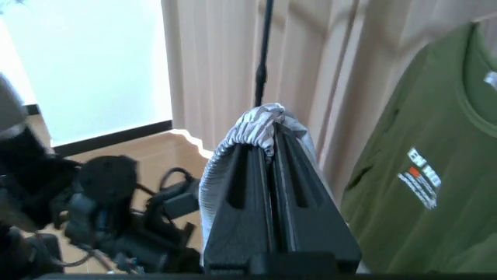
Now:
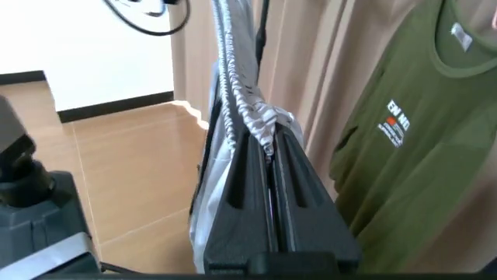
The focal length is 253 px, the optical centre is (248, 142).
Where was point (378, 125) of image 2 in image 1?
[398, 175]
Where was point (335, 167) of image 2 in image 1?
[347, 208]
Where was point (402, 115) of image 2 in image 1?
[428, 167]
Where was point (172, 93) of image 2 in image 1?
[170, 122]
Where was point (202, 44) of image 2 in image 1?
[200, 74]
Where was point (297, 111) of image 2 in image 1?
hidden
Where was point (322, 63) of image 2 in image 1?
[327, 98]
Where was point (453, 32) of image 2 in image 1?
[488, 81]
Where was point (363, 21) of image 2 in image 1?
[369, 54]
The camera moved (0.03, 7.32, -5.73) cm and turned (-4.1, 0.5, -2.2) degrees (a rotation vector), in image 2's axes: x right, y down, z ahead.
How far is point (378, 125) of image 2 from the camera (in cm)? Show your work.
Match in image 1: (398, 175)
Lens distortion: small
Without the rotation = (398, 175) rotated by (4.1, -0.5, 2.2) degrees = (393, 162)
Parallax in y = 162 - 125 = 37 px
Pixels from centre = 162 - 142 = 20 px
Depth = (focal length * move down - pixels from centre * move ahead) / parallax = (253 * 7.32 - 20 * (-5.73)) / 37 = (1851.96 - (-114.6)) / 37 = 1966.56 / 37 = 53.2 cm
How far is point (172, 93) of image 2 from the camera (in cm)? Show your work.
Match in image 1: (170, 122)
Lens distortion: small
Without the rotation = (170, 122) rotated by (4.1, -0.5, 2.2) degrees = (168, 101)
Parallax in y = 101 - 93 = 8 px, too small to triangulate
Depth: about 208.7 cm
